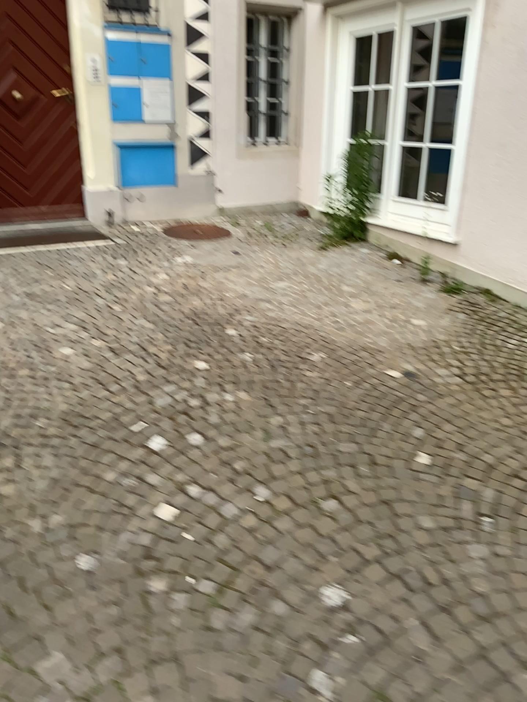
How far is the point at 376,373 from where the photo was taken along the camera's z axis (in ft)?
10.8

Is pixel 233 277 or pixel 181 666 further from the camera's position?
pixel 233 277

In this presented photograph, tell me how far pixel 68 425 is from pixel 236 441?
2.54 feet

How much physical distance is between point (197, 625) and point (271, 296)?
9.11 feet

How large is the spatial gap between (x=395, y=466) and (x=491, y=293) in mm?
2459

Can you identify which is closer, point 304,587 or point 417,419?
point 304,587

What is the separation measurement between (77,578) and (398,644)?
1027 millimetres

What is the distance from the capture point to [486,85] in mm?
4227

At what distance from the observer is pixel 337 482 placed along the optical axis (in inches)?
94.5

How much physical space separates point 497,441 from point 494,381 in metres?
0.61

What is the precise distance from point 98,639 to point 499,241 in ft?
12.5

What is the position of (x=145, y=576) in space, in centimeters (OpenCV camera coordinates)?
(-39, 75, 193)

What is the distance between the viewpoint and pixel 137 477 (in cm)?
238

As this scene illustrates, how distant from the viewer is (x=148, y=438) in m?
2.62

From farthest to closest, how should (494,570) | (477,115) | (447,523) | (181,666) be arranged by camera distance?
(477,115) > (447,523) > (494,570) > (181,666)

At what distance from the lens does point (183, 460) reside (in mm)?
2490

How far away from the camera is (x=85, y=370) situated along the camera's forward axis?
3.13 meters

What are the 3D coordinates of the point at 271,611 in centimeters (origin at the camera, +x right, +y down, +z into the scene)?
(2, 82, 182)

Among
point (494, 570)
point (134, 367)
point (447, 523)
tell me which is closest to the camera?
point (494, 570)

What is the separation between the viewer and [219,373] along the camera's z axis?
318 centimetres

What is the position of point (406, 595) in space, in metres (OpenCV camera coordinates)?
(0.46, 0.80, 1.90)

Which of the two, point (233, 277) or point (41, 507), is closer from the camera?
point (41, 507)

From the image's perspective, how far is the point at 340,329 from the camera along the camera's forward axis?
3793mm
